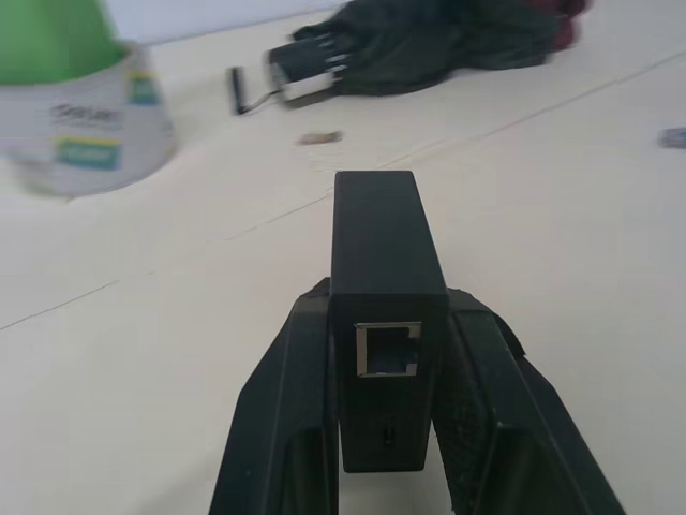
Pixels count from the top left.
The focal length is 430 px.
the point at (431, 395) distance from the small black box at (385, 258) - 0.03 metres
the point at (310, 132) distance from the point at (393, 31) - 0.11 metres
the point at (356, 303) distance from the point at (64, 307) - 0.17 metres
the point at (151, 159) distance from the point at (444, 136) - 0.19 metres
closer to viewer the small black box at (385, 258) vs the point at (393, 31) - The small black box at (385, 258)
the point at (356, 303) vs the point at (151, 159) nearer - The point at (356, 303)
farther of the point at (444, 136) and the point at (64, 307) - The point at (444, 136)
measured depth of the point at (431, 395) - 0.08 metres
